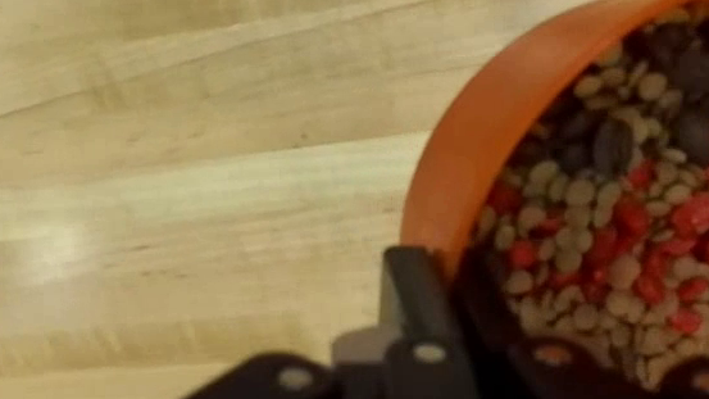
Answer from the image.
For this photo, is the point at <187, 329> or the table @ <166, 69> closer to the camera? Answer: the table @ <166, 69>
For this photo, is the point at <351, 325> or the point at <703, 25> closer to the camera? Answer: the point at <703, 25>
For this photo, is the point at <514, 125> or the point at <704, 48> closer to the camera? Answer: the point at <514, 125>
Tell me how far into the scene the point at <3, 69> sits, measured from the camera. Answer: 34.7 cm
How far away from the viewer does the point at <366, 249> sit? Answer: 37.7 cm
